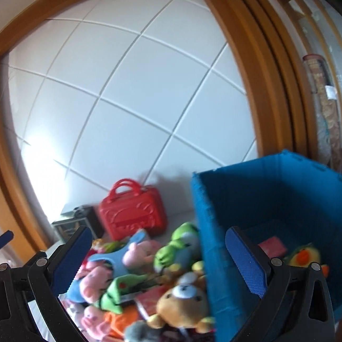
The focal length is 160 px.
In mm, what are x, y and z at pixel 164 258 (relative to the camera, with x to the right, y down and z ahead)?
(-15, 242, 403)

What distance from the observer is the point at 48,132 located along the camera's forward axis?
0.716 meters

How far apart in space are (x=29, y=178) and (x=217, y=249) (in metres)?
1.139

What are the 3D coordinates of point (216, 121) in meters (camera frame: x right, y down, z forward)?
(0.238, -0.257, 0.793)

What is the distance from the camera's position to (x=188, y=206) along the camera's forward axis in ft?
2.954

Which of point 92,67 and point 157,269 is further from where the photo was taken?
point 92,67

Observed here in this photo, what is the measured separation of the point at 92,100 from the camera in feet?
2.318

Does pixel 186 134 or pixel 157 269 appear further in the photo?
pixel 186 134

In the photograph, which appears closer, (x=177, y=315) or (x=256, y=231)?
(x=177, y=315)

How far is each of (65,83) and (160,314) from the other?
105.9 cm

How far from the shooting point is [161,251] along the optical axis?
1.378 feet

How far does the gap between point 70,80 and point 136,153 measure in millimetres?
576

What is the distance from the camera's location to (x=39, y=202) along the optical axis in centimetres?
81.1

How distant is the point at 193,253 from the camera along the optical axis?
43.4 centimetres

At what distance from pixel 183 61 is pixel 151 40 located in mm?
210

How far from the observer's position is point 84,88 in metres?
0.683

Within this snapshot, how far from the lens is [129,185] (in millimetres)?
696
